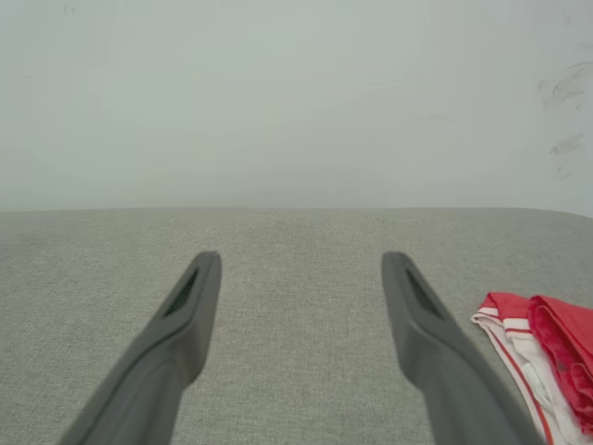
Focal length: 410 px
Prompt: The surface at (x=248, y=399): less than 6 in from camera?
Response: No.

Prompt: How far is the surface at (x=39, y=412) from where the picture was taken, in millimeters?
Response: 269 mm.

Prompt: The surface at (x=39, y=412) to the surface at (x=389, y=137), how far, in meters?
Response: It's about 0.579 m.

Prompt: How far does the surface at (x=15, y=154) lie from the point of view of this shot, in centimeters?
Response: 73.8 cm or so.

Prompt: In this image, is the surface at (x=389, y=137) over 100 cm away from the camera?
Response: No.

